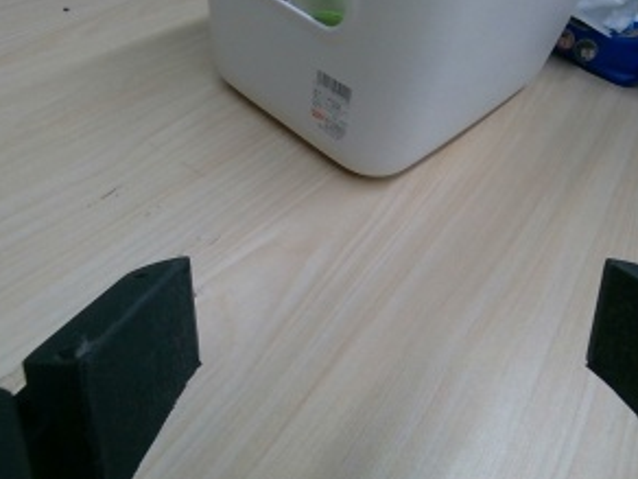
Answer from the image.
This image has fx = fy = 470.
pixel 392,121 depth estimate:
262 millimetres.
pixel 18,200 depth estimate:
256 millimetres.
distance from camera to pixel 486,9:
241 millimetres.
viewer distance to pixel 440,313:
241 millimetres.
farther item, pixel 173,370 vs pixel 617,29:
Pixel 617,29.
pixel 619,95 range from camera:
422 millimetres.
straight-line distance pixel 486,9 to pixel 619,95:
264 millimetres.
